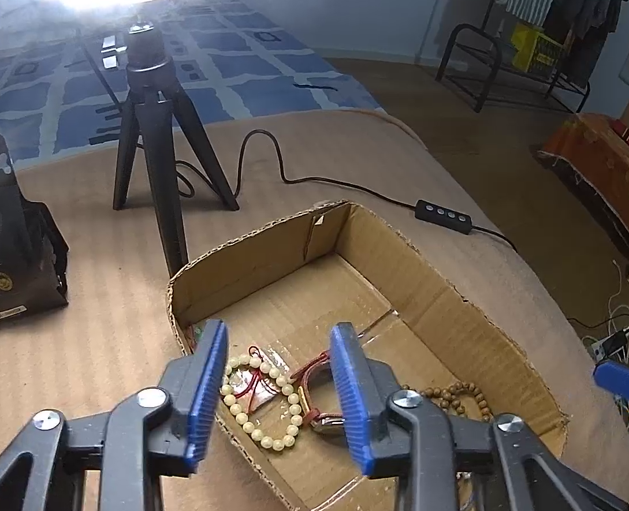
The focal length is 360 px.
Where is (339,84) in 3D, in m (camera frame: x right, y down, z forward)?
(0.054, -0.321, 0.616)

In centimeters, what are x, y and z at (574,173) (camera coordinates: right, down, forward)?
(117.4, -34.3, 124.8)

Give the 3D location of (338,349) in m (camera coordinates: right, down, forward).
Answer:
(0.008, 0.028, 0.105)

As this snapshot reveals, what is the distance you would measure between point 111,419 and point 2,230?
0.197 metres

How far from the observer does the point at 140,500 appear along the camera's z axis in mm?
46

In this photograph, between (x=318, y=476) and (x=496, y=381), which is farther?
(x=496, y=381)

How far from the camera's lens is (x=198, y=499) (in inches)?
6.96

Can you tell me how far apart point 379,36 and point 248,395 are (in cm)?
192.8

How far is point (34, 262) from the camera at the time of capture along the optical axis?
190 mm

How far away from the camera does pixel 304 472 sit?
0.200 m

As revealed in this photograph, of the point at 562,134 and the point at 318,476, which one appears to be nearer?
the point at 318,476

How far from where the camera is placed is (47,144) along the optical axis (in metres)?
0.365

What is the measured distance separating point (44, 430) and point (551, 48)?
2.448m

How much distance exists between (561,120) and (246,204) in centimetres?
267.8

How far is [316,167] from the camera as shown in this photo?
0.409m

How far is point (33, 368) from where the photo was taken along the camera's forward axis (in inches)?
7.70

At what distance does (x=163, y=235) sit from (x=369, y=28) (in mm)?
1808

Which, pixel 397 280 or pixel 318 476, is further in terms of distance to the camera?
pixel 397 280

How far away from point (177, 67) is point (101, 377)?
0.578 metres

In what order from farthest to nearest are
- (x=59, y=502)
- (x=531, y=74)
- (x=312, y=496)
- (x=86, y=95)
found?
(x=531, y=74) → (x=86, y=95) → (x=312, y=496) → (x=59, y=502)

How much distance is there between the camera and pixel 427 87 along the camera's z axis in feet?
5.299

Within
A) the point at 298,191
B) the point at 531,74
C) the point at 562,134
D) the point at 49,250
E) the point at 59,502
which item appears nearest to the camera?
the point at 59,502

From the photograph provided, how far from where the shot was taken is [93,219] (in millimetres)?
296
